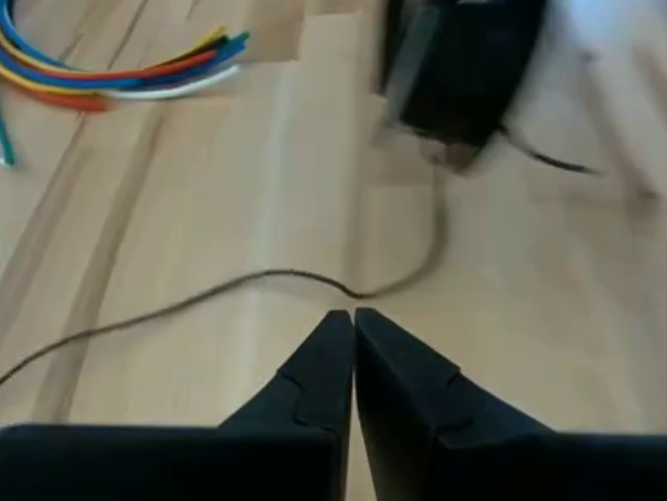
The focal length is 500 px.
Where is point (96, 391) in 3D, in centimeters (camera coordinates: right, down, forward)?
(-9.5, 5.7, 19.0)

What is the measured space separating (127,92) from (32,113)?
0.065 m

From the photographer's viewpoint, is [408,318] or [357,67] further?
[357,67]

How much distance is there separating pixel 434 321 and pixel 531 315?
0.125 feet

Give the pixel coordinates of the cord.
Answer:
[183,303]

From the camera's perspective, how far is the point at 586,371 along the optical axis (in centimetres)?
18.6

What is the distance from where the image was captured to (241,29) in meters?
0.337

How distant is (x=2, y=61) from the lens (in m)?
0.318

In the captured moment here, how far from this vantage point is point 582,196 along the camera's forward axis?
9.20 inches

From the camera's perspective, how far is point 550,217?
8.97 inches

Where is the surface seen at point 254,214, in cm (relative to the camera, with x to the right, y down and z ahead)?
(-3.9, -1.7, 23.9)

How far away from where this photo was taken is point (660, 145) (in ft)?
0.817

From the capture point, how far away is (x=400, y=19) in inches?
7.11

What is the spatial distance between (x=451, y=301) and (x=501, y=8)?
0.109 metres

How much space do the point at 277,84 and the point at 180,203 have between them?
10.2 centimetres

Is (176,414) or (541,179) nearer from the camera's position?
(176,414)

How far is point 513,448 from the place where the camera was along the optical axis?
0.128ft

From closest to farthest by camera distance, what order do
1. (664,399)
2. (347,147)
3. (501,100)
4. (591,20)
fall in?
(501,100) → (664,399) → (347,147) → (591,20)
